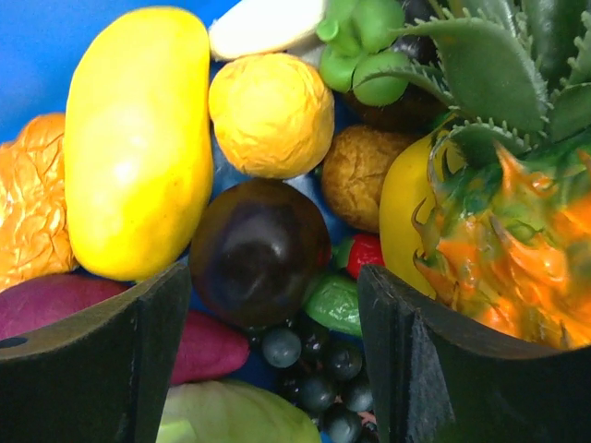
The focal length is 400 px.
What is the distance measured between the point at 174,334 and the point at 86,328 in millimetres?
48

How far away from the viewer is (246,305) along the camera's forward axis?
0.163m

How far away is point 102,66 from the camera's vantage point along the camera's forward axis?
0.510 ft

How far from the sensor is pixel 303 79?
0.535 ft

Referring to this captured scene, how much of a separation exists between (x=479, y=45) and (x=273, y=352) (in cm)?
14.8

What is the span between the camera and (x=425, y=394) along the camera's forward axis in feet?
0.259

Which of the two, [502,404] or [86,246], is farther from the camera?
[86,246]

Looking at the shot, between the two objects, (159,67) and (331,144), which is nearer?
(159,67)

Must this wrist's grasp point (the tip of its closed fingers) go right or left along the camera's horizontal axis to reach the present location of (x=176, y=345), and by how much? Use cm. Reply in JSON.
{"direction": "left", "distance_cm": 3.1}

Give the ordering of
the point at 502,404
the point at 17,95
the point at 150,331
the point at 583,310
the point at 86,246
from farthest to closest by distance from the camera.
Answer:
the point at 17,95 → the point at 86,246 → the point at 150,331 → the point at 583,310 → the point at 502,404

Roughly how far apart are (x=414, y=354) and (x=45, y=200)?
0.579ft

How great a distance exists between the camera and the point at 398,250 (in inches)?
6.20

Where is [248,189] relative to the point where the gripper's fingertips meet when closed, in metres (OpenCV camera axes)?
(-0.011, -0.032, 0.020)

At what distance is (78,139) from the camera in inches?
6.16

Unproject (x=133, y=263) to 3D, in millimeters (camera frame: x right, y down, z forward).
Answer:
(-69, 18, 170)

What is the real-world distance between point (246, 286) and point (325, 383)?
6.7cm

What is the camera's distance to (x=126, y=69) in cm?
15.5

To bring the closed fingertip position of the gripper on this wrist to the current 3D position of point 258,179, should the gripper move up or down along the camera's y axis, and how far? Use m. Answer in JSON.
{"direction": "up", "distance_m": 0.037}

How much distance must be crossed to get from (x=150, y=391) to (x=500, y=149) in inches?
4.29

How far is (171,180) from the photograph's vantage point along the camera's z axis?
0.535 ft

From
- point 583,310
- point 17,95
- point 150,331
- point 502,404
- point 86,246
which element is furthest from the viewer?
point 17,95

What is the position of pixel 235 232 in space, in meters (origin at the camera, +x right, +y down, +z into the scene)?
(-0.024, 0.004, 0.161)

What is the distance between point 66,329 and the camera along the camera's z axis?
0.275 ft

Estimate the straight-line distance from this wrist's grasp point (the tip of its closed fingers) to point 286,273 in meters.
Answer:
0.013

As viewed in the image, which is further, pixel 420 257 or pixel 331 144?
pixel 331 144

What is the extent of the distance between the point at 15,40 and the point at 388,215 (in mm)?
189

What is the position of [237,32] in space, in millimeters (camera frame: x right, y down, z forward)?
(-25, -82, 174)
